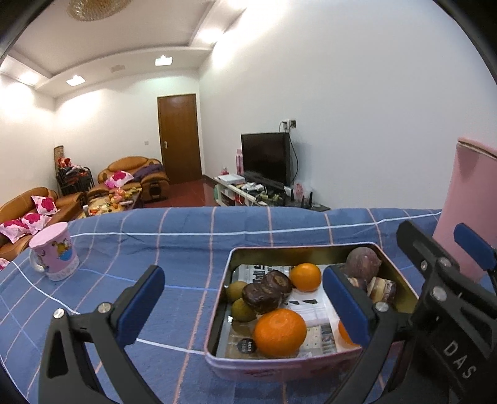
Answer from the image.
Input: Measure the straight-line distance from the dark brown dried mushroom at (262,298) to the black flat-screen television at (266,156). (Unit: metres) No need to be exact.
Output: 1.68 metres
